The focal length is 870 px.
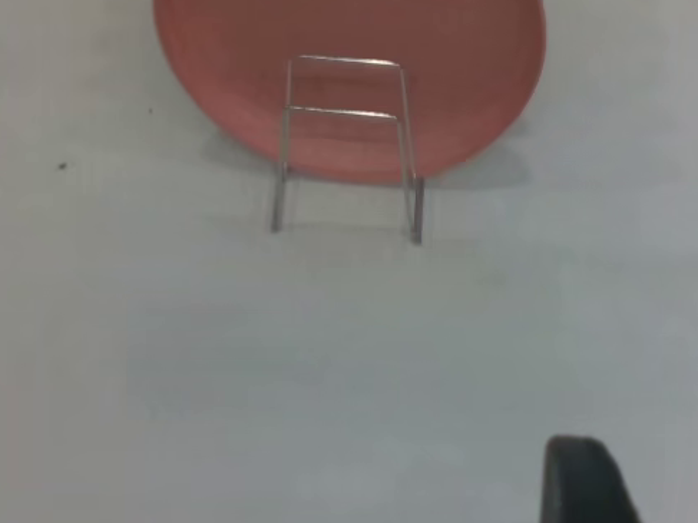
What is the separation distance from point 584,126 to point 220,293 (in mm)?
258

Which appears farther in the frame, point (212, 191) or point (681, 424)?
point (212, 191)

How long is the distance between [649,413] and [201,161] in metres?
0.307

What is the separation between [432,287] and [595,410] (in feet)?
0.373

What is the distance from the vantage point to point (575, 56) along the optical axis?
0.600m

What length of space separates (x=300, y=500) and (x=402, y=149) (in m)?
0.215

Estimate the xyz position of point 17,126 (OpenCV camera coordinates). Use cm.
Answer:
(-21.3, -8.7, 57.3)

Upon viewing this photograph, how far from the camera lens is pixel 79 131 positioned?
571 mm

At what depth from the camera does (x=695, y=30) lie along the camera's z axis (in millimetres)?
612

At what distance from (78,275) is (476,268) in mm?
233

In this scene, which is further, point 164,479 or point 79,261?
point 79,261

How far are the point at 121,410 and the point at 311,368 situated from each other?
104mm

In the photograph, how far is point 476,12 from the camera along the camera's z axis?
1.486ft

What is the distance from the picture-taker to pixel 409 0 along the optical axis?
0.458 m

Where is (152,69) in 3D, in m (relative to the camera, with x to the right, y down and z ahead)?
(-0.132, -0.130, 0.599)

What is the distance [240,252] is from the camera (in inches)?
20.45

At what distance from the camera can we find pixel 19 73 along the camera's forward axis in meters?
0.598

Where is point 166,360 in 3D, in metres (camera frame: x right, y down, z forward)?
(-0.100, 0.055, 0.483)

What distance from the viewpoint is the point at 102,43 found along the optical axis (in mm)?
613

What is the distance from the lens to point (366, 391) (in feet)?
1.548

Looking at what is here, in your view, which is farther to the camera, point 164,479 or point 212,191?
point 212,191
